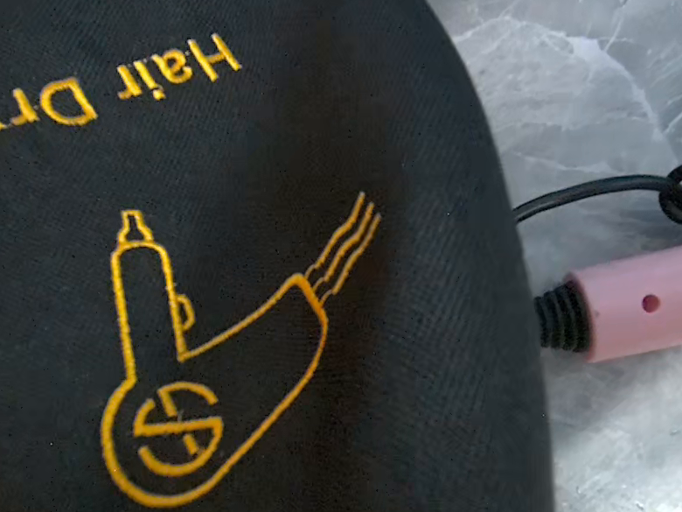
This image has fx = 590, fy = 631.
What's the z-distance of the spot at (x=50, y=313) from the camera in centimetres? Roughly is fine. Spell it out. fifteen centimetres
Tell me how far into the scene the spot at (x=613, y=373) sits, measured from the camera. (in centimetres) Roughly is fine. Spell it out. twenty-three centimetres
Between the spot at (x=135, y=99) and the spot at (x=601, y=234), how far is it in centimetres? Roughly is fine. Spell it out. eighteen centimetres
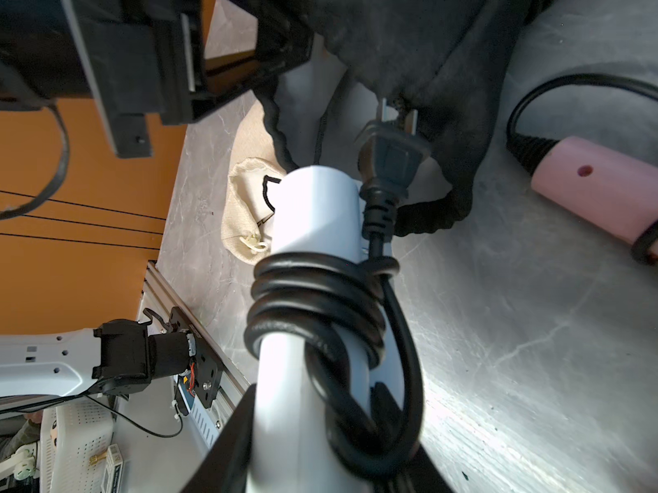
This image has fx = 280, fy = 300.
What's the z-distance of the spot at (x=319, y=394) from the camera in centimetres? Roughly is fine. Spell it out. six centimetres
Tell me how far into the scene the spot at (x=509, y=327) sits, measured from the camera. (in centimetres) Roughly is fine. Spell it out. nineteen centimetres
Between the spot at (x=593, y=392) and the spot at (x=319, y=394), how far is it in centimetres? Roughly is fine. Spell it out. eighteen centimetres
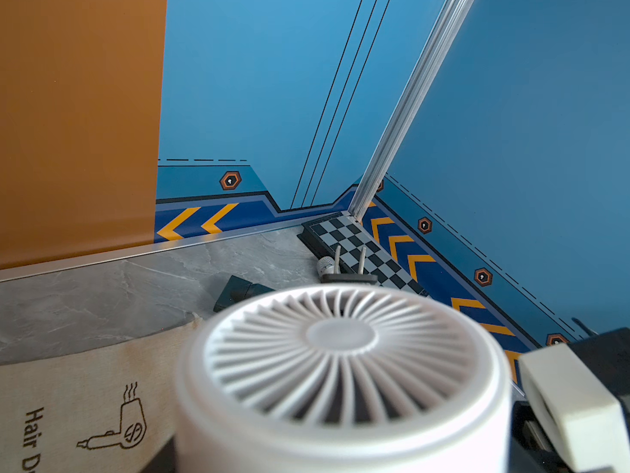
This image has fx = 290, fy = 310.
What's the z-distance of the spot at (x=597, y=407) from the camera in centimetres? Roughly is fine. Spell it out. nine centimetres
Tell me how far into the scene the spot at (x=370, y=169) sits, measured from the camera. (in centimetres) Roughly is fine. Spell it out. eighty-eight centimetres
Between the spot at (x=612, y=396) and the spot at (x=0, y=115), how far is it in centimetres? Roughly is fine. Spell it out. fifty-seven centimetres
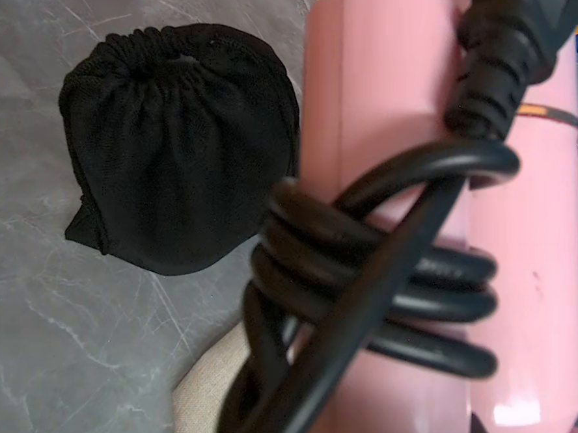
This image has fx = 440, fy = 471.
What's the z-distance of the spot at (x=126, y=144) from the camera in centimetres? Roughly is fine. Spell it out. twenty-three centimetres
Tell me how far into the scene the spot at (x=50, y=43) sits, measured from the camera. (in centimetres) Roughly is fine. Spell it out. forty-six centimetres
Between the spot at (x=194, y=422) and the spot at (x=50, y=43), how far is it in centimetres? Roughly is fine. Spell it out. thirty-five centimetres
